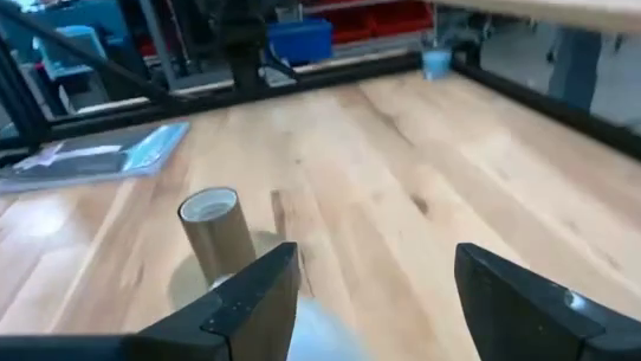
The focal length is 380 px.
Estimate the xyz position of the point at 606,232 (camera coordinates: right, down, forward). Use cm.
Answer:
(20.0, 3.6, 25.6)

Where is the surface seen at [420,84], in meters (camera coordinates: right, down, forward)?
(0.170, -0.162, 0.647)

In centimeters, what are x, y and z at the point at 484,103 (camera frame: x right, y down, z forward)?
(22.8, -10.7, 52.5)

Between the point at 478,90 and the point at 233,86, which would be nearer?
the point at 478,90

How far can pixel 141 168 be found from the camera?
503 mm

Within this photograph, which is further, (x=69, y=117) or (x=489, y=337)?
(x=69, y=117)

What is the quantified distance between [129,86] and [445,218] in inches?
21.70

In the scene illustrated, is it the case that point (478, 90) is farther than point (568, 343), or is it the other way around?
point (478, 90)

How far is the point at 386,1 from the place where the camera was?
308.8 centimetres

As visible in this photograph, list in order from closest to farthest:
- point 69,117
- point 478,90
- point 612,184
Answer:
point 612,184 → point 478,90 → point 69,117

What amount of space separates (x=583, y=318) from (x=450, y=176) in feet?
1.062

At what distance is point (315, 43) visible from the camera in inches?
106.85

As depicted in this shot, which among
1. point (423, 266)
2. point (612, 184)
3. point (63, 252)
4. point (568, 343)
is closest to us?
point (568, 343)

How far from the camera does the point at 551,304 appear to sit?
6.7cm

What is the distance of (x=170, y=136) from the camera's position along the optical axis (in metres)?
0.586

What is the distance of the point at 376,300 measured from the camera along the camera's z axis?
0.245 metres

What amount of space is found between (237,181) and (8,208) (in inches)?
11.21

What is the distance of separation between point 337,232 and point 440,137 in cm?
20.7

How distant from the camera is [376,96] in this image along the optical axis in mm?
627

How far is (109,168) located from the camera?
51.4cm

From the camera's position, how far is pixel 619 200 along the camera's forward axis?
28.4 centimetres

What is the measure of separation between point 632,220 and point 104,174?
0.555m

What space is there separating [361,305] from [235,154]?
32.6 centimetres
